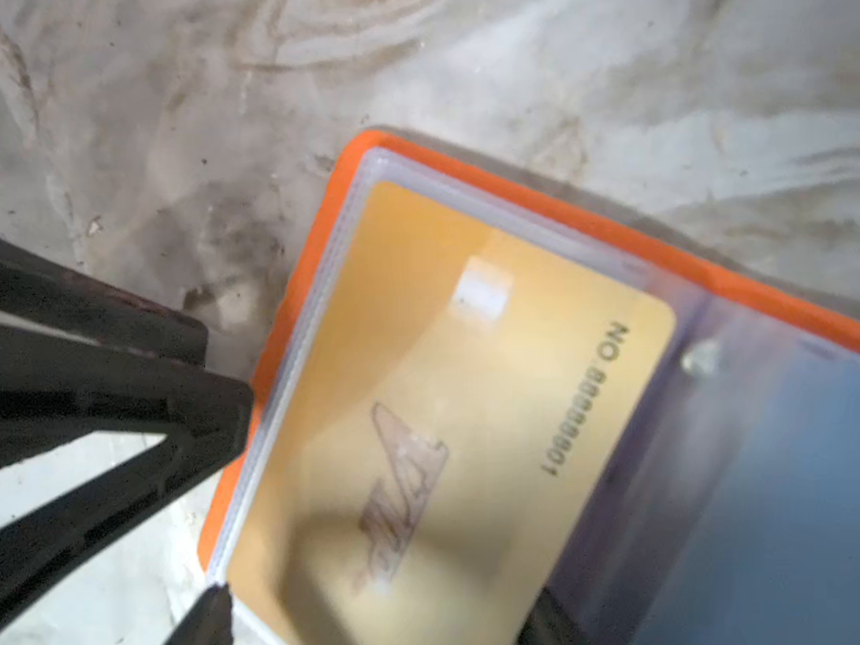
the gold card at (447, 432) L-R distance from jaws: Right: 1.3 centimeters.
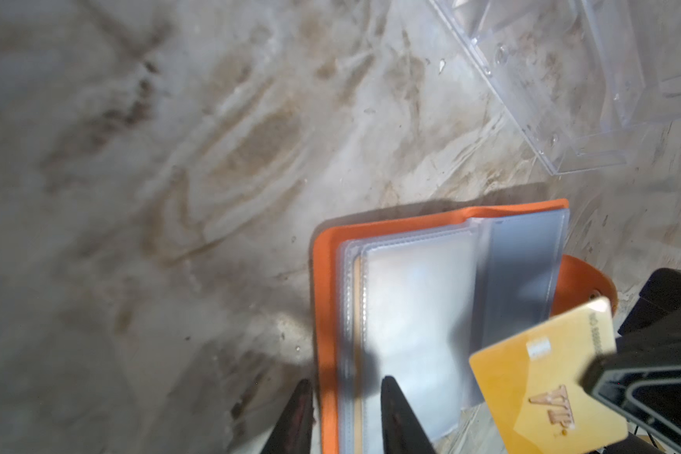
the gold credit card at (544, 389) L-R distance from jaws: Right: 8.5 centimeters.
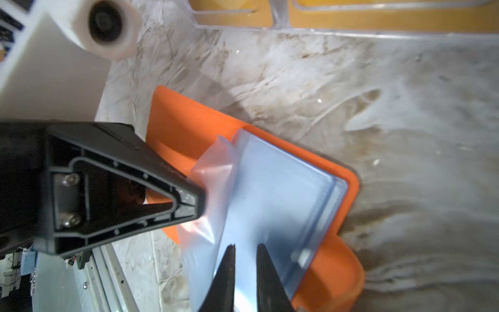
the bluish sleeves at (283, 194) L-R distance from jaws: Right: 2.2 centimeters.
